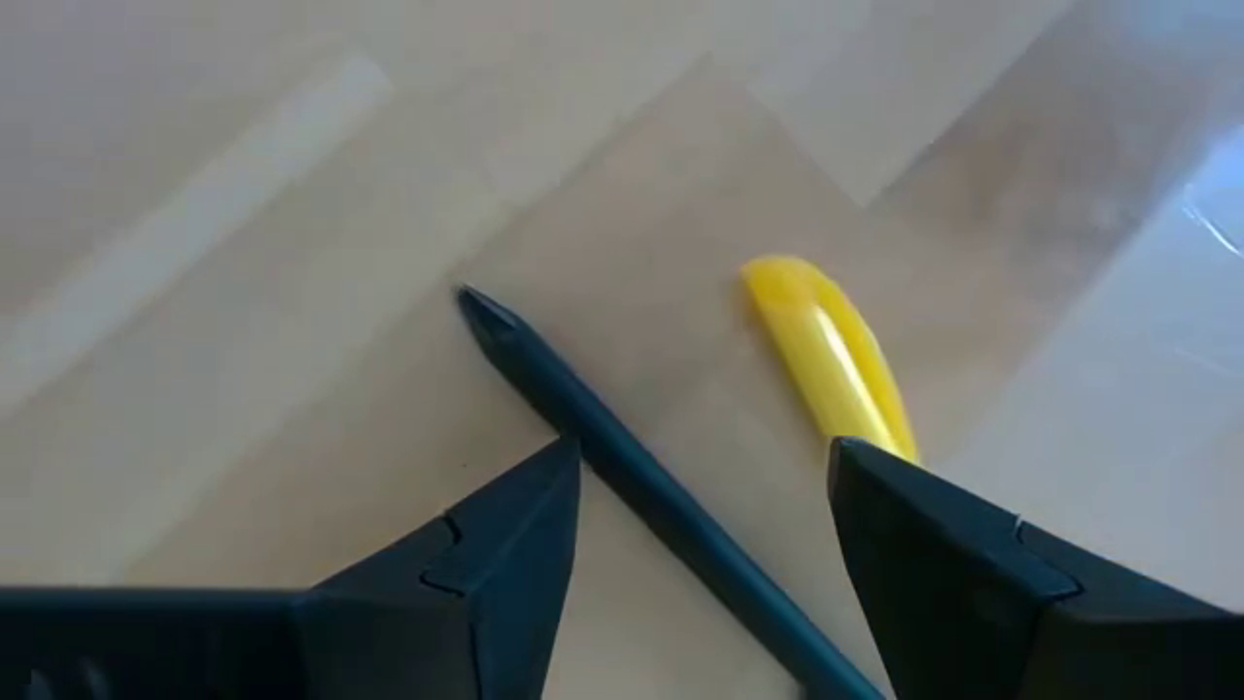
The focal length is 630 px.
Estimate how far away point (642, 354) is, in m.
0.126
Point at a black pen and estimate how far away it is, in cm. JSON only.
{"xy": [516, 349], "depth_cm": 12.2}
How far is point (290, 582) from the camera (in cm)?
11.3
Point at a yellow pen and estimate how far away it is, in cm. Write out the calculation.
Location: (819, 329)
Edges: (796, 380), (876, 340)
Size in the image = √((876 − 796)² + (380 − 340)²) = 89 px
Actual size ≈ 1.9 cm
Distance from the camera = focal length × actual size ÷ size in the image = 630 × 1.9 ÷ 89 = 13.4 cm
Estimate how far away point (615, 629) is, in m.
0.120
